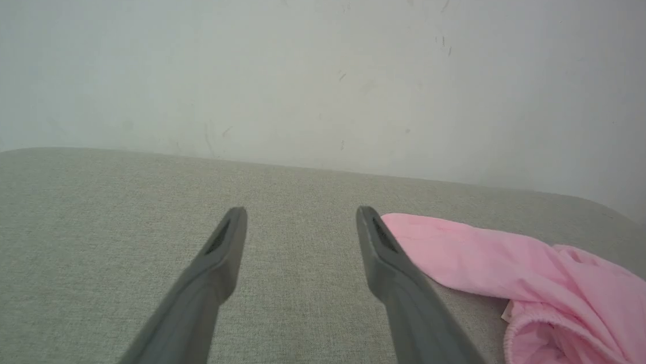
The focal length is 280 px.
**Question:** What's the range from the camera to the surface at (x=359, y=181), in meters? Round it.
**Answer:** 0.42 m or so.

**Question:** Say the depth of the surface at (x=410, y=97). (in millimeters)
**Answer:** Around 541 mm.

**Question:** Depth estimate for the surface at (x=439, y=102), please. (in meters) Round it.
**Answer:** Maybe 0.55 m.

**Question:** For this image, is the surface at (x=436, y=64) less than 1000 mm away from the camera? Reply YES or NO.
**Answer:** YES

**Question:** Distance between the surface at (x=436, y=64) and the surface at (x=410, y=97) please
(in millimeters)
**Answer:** approx 71 mm

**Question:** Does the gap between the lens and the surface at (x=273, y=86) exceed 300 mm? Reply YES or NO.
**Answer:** YES

